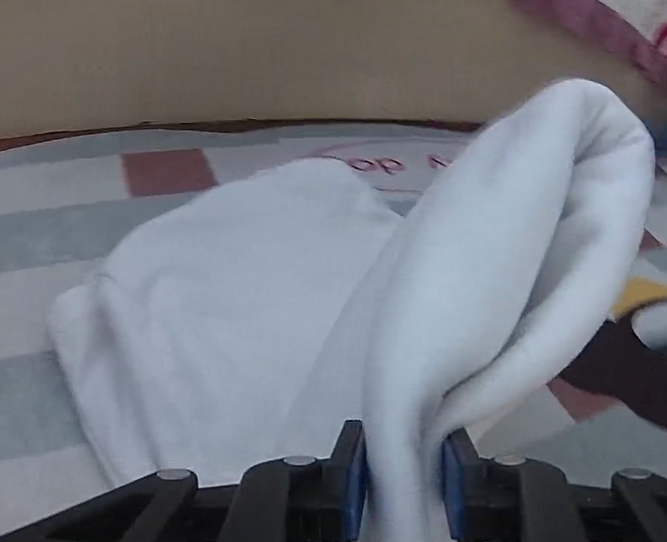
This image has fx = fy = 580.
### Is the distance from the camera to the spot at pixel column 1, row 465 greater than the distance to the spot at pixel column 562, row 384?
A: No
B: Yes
A

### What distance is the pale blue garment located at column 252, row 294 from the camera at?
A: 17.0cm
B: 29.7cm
B

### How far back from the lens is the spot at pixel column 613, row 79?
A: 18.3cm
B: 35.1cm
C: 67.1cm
C

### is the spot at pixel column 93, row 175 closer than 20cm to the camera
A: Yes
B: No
B

